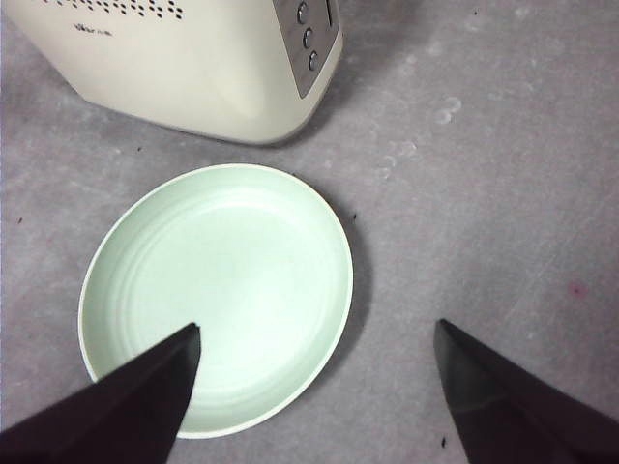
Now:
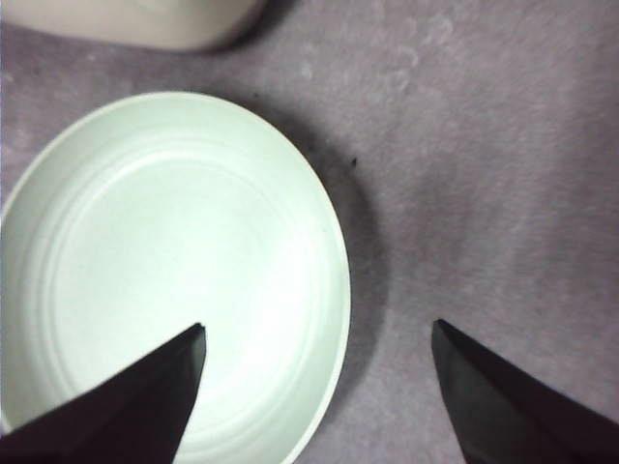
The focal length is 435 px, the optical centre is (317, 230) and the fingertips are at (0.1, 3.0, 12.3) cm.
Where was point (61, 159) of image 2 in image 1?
[160, 199]
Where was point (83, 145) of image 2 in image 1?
[177, 192]
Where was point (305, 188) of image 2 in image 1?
[325, 225]
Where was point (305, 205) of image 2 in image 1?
[324, 236]
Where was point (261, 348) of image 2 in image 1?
[285, 327]
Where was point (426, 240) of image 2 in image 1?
[398, 263]
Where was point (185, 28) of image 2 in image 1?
[254, 130]
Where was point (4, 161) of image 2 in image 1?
[102, 203]
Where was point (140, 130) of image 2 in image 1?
[217, 187]
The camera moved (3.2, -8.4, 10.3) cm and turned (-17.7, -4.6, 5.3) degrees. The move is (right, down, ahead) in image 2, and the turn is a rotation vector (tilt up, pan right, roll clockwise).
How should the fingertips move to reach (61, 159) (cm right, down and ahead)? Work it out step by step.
In image 1: (160, 199)
Lens distortion: small
Corrected for the turn = (160, 199) rotated by (17.7, 4.6, -5.3) degrees = (181, 73)
Disparity in x = 181 - 61 = 120 px
Pixels from centre = 181 - 317 = -136 px
Depth = (focal length * move right - pixels from centre * move ahead) / disparity = (435 * 3.2 - (-136) * 10.3) / 120 = (1392 - (-1400.8)) / 120 = 2792.8 / 120 = 23.3 cm
Right of the camera: about -13.6 cm
Down from the camera: about -3.7 cm
Offset = (right, down, depth) - fingertips = (-13.6, -3.7, 23.3) - (0.1, 3.0, 12.3) = (-13.7, -6.7, 11.0) cm
Is that point where the fingertips would close? no
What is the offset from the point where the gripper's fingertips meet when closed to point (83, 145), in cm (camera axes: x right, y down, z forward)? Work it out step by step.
In image 1: (177, 192)
Lens distortion: small
Corrected for the turn = (177, 192) rotated by (17.7, 4.6, -5.3) degrees = (197, 64)
Disparity in x = 197 - 83 = 114 px
Pixels from centre = 197 - 317 = -120 px
Depth = (focal length * move right - pixels from centre * move ahead) / disparity = (435 * 3.2 - (-120) * 10.3) / 114 = (1392 - (-1236)) / 114 = 2628 / 114 = 23.1 cm
Right of the camera = (x - centre x) * depth / focal length = (83 - 317) * 23.1 / 435 = -12.4 cm
Down from the camera = (y - centre y) * depth / focal length = (145 - 230) * 23.1 / 435 = -4.5 cm
Offset = (right, down, depth) - fingertips = (-12.4, -4.5, 23.1) - (0.1, 3.0, 12.3) = (-12.5, -7.5, 10.8) cm
Is that point where the fingertips would close? no
